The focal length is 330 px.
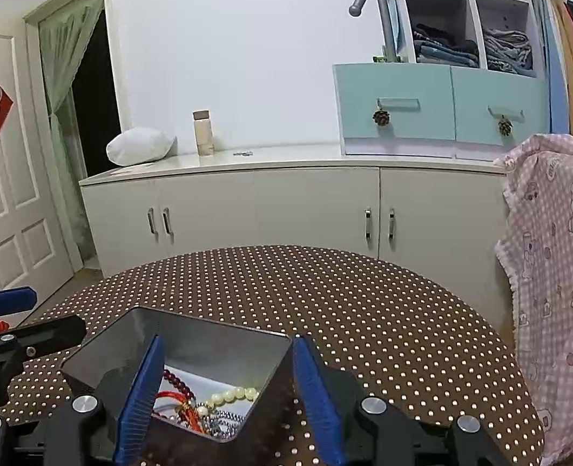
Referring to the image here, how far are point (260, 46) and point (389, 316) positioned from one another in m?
1.308

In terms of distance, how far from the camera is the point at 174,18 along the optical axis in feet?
4.261

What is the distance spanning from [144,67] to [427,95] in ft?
4.294

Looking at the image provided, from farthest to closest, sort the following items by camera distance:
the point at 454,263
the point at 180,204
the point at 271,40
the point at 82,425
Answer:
the point at 271,40 > the point at 180,204 > the point at 454,263 > the point at 82,425

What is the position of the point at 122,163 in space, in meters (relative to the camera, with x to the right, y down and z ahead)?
(-0.730, -0.330, 1.366)

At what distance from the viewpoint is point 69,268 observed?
6.670 ft

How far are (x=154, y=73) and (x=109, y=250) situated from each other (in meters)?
0.891

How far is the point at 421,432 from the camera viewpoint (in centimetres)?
7.0

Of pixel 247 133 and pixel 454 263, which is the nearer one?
pixel 454 263

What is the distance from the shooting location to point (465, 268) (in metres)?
0.941

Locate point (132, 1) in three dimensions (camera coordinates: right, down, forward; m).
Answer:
(-0.723, -1.234, 1.297)

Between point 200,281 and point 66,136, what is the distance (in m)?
2.296

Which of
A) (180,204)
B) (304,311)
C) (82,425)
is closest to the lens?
(82,425)

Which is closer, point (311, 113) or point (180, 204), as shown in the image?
point (180, 204)

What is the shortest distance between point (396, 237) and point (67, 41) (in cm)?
224.2

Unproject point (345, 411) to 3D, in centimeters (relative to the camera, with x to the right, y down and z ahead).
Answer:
(1.7, 4.5, 7.7)

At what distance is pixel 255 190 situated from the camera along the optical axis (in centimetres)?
102.7

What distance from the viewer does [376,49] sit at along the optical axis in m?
1.175

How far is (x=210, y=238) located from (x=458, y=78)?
38.51 inches

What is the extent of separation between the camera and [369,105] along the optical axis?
0.947 m

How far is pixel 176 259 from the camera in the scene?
19.94 inches

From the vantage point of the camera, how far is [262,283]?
1.379ft

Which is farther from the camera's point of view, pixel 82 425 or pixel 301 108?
pixel 301 108
